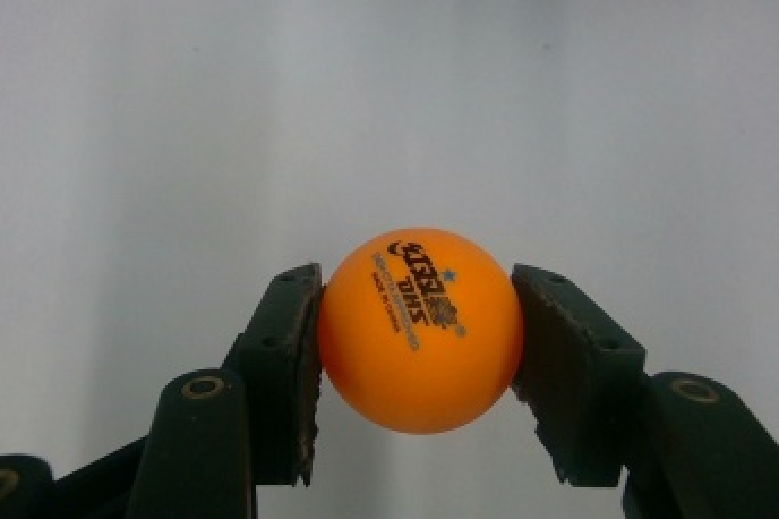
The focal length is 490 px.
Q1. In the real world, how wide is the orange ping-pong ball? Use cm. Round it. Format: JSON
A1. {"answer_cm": 3}

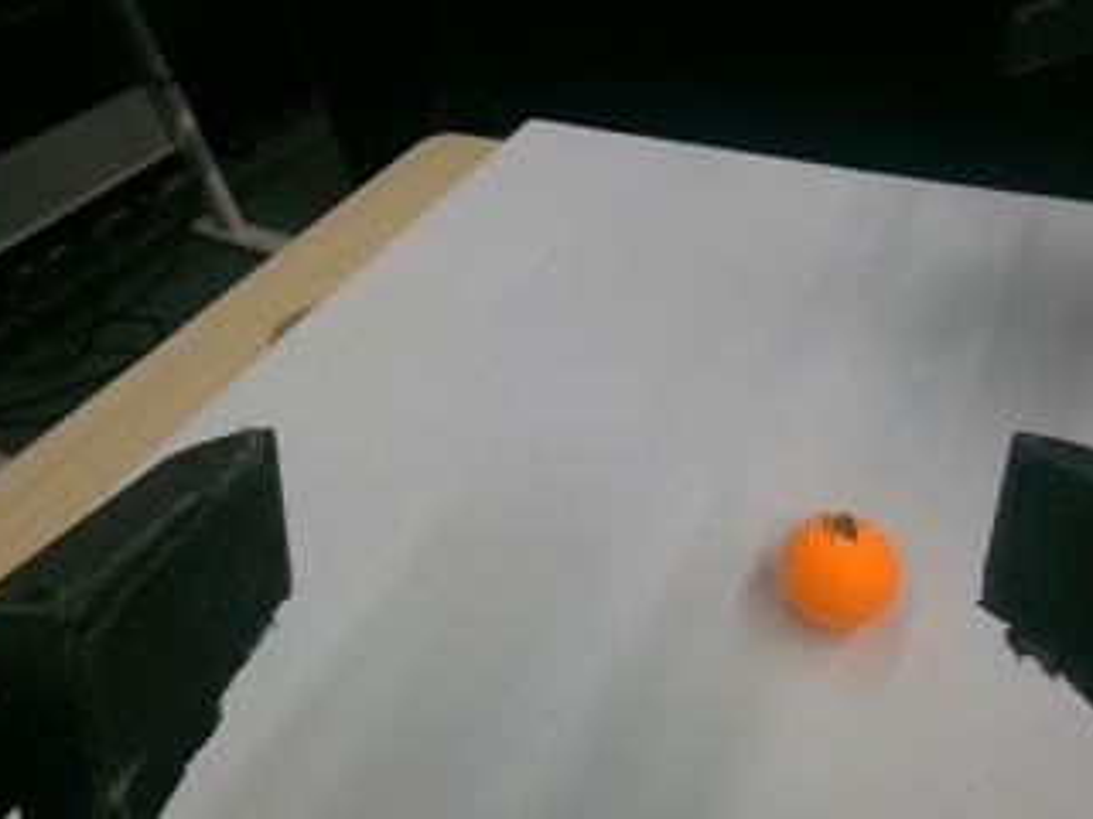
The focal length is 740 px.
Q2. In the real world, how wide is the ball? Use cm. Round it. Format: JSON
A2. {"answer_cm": 4}

